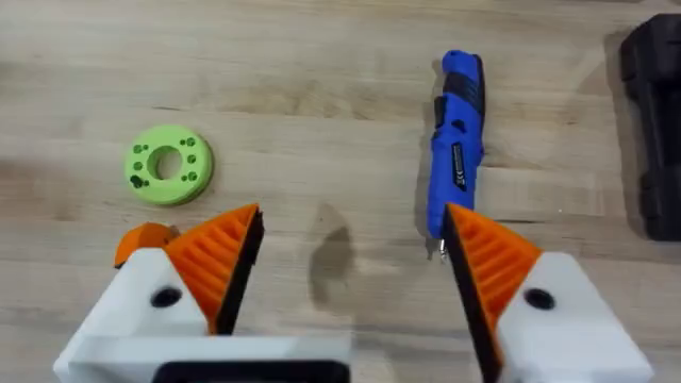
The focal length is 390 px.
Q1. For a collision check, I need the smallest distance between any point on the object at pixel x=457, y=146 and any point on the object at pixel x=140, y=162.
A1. 0.230 m

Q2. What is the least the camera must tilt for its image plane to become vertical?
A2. 80°

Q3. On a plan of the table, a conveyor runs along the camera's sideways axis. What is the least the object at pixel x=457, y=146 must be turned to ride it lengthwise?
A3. 85°

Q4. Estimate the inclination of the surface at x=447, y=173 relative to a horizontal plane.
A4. 21°

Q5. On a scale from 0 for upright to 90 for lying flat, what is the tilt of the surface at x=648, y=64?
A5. 14°

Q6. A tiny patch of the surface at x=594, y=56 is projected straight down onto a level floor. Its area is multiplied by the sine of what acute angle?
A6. 90°

